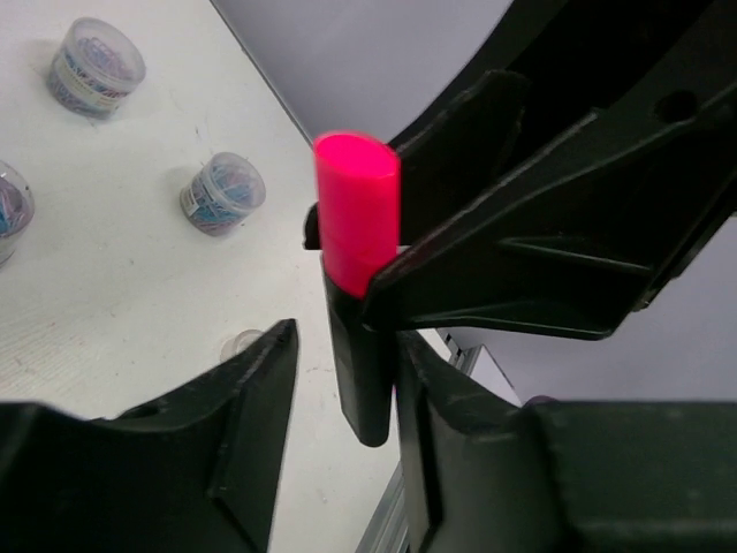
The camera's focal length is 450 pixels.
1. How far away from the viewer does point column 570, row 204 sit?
4.1 inches
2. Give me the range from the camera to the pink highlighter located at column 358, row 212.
3.7 inches
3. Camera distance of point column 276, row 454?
4.5 inches
